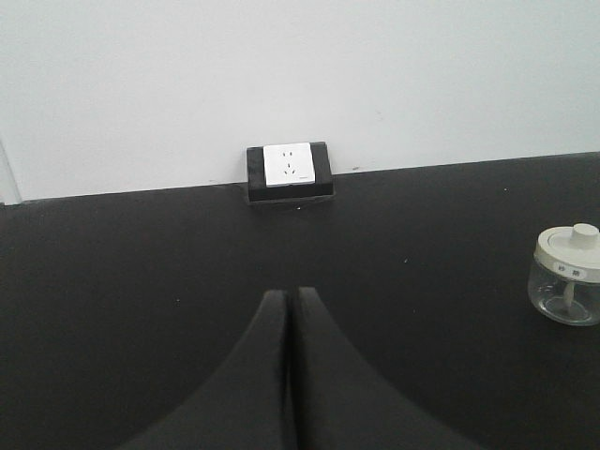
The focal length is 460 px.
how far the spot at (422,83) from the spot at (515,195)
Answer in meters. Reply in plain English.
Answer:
Straight-line distance, the spot at (422,83) to the spot at (515,195): 0.246 m.
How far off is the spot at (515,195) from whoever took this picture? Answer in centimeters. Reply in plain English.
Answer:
The spot at (515,195) sits 74.6 cm from the camera.
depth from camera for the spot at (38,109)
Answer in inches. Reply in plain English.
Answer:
Along the camera's viewing axis, the spot at (38,109) is 30.9 in out.
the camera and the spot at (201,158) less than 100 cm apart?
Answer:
Yes.
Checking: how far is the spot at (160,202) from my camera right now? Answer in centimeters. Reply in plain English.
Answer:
The spot at (160,202) sits 81.5 cm from the camera.
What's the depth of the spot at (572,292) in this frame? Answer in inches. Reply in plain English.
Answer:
From the viewpoint of this photo, the spot at (572,292) is 17.8 in away.
